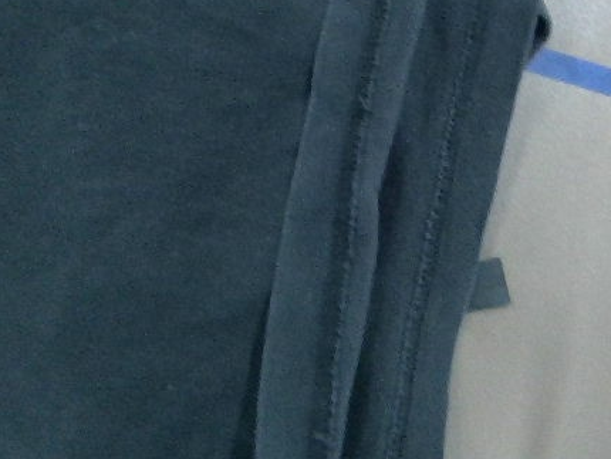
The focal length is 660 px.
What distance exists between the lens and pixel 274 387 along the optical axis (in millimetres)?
210

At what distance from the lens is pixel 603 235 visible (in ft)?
0.718

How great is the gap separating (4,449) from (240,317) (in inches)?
3.11

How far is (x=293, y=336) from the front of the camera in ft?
0.690

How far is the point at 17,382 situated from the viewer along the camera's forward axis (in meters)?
0.211

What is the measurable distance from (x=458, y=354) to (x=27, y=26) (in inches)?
6.98

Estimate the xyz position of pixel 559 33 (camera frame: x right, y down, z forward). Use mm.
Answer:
(89, -69, 221)

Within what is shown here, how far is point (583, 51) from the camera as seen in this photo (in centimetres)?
22.1

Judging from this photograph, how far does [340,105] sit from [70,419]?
128 mm

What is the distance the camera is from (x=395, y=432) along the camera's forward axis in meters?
0.208

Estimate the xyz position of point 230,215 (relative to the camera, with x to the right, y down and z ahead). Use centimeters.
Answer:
(-2.4, -0.5, 21.3)

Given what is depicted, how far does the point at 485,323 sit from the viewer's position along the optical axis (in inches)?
8.61

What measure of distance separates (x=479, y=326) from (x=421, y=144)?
6.4 centimetres

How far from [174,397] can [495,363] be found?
10.4 cm

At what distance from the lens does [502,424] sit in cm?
21.7

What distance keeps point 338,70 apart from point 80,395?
130 mm

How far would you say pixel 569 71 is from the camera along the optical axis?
0.221 metres

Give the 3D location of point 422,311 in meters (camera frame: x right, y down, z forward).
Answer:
(0.038, 0.027, 0.212)
